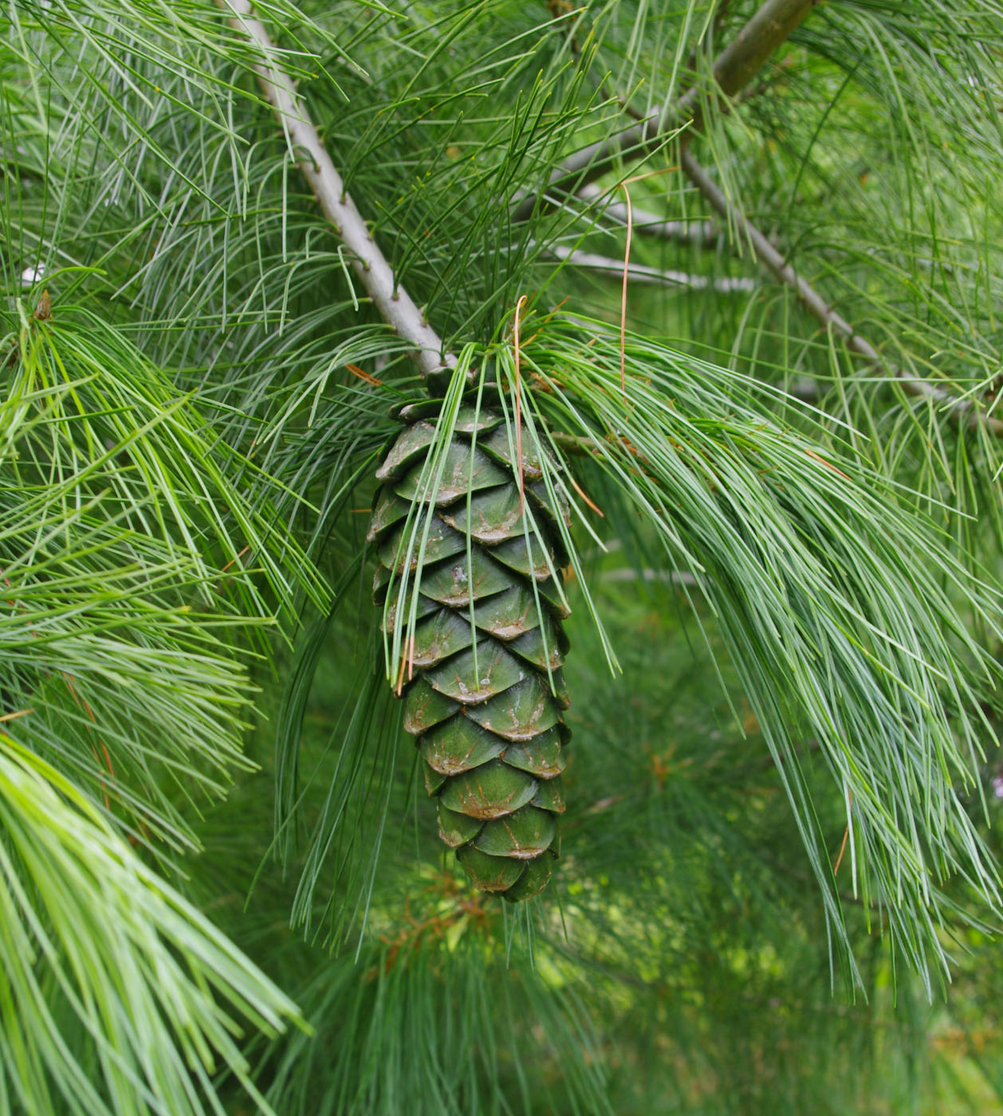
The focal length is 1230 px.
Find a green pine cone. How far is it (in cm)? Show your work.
Position in the image: (489, 660)
Edge pixels: (462, 409), (512, 901)
Size in pixels = √((512 − 462)² + (901 − 409)²) = 495 px
Physical size ≈ 14.5 cm
Depth = focal length × physical size ÷ size in pixels = 1230 × 14.5 ÷ 495 = 36.0 cm
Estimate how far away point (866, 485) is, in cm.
37.8
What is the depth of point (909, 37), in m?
0.477
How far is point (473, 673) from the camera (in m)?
0.355
